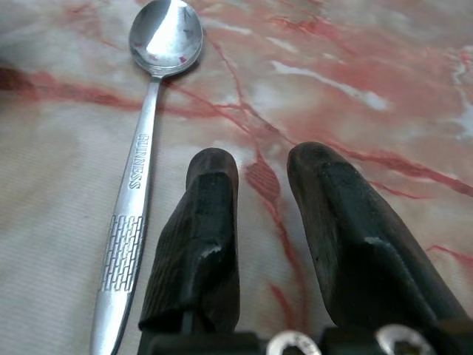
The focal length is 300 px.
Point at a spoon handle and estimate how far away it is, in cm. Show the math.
Pixel: (122, 259)
Edges: (113, 214), (145, 220)
Size in pixels = √((145 - 113)² + (220 - 214)²) = 33 px
Actual size ≈ 1.1 cm
Distance from the camera = focal length · actual size / size in pixels = 300 · 1.1 / 33 = 10.0 cm
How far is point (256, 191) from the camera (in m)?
0.12
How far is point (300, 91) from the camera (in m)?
0.17
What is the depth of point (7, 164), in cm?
11.4
